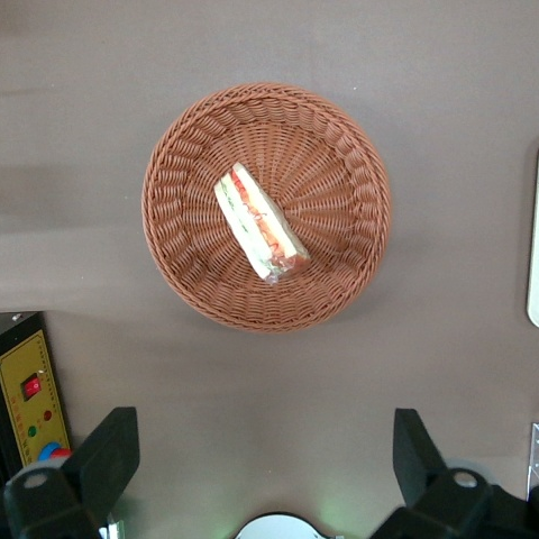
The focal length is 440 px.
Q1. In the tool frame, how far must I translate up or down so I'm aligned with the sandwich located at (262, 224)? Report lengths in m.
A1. Up 0.055 metres.

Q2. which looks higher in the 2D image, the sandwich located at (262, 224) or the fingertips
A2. The sandwich located at (262, 224).

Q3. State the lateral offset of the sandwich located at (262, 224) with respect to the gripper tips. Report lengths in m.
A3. Left 0.029 metres.

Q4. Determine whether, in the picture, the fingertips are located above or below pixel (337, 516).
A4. Above.

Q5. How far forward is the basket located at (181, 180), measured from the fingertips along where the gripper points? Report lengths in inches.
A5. 15.7 inches.

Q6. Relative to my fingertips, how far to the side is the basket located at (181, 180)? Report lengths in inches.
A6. Left 5.3 inches.

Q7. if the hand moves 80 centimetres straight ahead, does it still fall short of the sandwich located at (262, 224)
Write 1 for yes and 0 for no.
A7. 0

